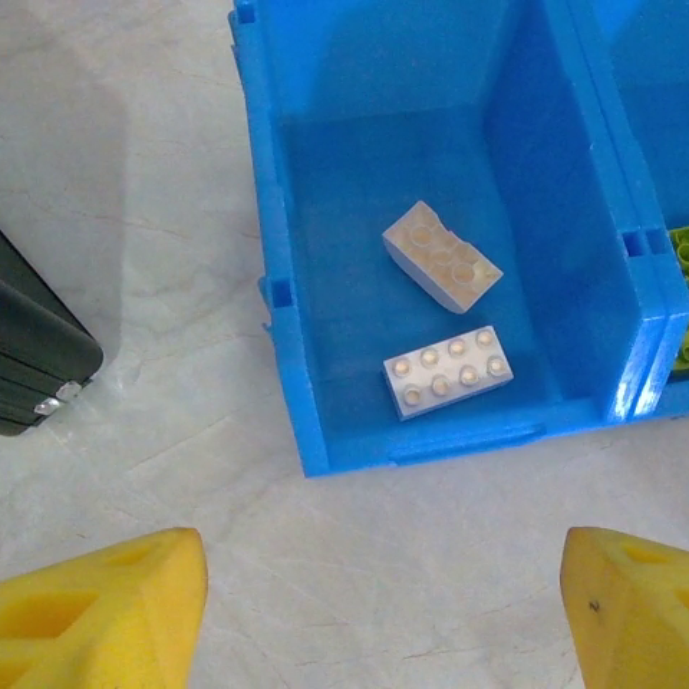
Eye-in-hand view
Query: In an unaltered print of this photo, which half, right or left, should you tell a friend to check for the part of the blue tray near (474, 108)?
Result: Right
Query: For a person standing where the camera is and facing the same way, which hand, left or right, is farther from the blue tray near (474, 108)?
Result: Left
